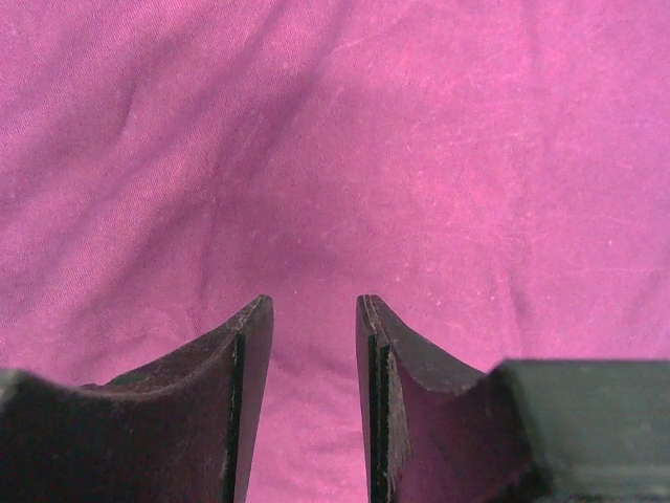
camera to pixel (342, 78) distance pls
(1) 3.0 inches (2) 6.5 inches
2
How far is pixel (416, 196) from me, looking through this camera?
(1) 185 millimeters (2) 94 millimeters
1
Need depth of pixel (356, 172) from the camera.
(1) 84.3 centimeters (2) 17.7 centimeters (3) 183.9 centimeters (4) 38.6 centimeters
2
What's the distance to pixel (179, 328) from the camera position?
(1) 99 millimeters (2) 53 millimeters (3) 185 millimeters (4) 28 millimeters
3
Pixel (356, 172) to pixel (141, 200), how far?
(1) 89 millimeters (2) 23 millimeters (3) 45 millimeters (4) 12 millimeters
1
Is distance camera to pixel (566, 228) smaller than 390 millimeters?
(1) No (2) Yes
2
